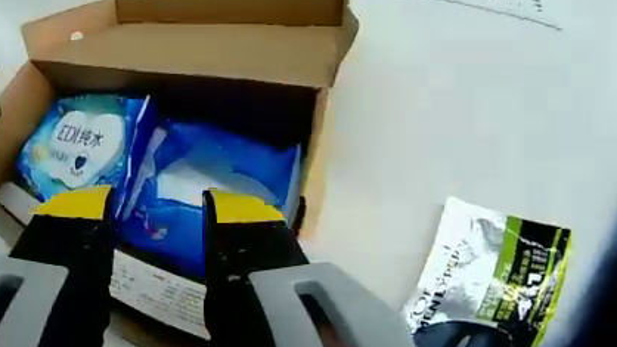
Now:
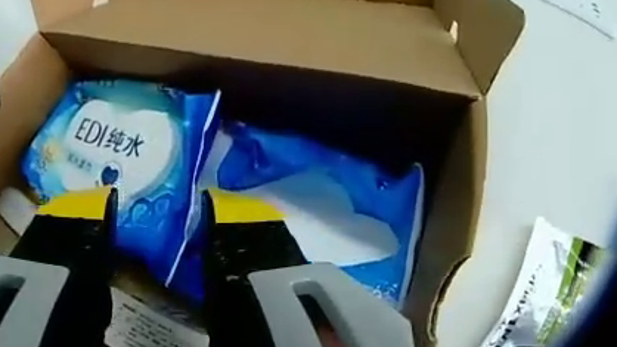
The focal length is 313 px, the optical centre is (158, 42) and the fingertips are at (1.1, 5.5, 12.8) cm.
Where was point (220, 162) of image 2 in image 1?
[156, 147]
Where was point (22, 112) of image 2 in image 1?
[17, 122]
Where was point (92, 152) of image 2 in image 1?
[69, 148]
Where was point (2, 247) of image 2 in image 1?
[4, 228]
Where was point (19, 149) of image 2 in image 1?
[14, 151]
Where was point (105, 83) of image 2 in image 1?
[79, 98]
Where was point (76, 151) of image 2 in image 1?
[57, 149]
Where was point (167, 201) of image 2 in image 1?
[120, 175]
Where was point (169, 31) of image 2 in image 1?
[127, 57]
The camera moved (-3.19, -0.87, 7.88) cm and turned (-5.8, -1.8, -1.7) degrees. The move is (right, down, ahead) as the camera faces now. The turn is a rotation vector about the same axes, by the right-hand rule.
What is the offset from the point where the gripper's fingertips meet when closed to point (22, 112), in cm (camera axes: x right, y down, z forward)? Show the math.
Match in image 1: (17, 122)
Lens distortion: too large to triangulate
Depth by eye ≈ 23.7 cm
Right of the camera ≈ -11.2 cm
Down from the camera ≈ 5.8 cm
From the fingertips = (right, down, depth) - fingertips = (-11.2, 5.8, 23.7) - (1.1, 5.5, 12.8) = (-12.3, 0.3, 10.9) cm
Between the fingers? no
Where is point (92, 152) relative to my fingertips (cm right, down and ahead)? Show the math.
Match in image 1: (69, 148)
Lens distortion: small
With the camera's turn undone = (69, 148) rotated by (5.8, 1.8, 1.7) degrees = (79, 111)
Parallax in y = 111 - 152 = -41 px
Pixels from centre = 111 - 42 = 69 px
Depth = (focal length × move down - pixels from centre × move ahead) / parallax = (313 × (-0.87) - 69 × 7.88) / (-41) = (-272.31 - 543.72) / (-41) = -816.03 / (-41) = 19.9 cm
Right of the camera ≈ -4.5 cm
Down from the camera ≈ 7.5 cm
From the fingertips = (right, down, depth) - fingertips = (-4.5, 7.5, 19.9) - (1.1, 5.5, 12.8) = (-5.6, 2.0, 7.1) cm
Between the fingers? no
